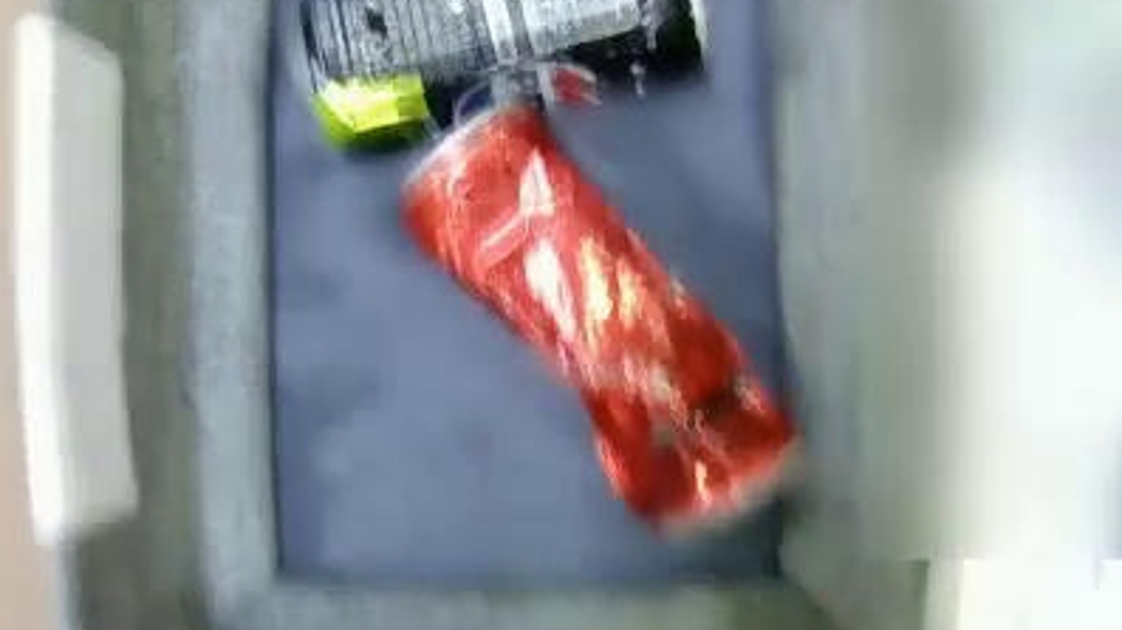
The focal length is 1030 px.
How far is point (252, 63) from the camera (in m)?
0.30
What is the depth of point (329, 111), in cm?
26.6
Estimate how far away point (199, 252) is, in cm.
30.0
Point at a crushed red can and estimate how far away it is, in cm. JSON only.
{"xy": [693, 439], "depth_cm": 26.3}
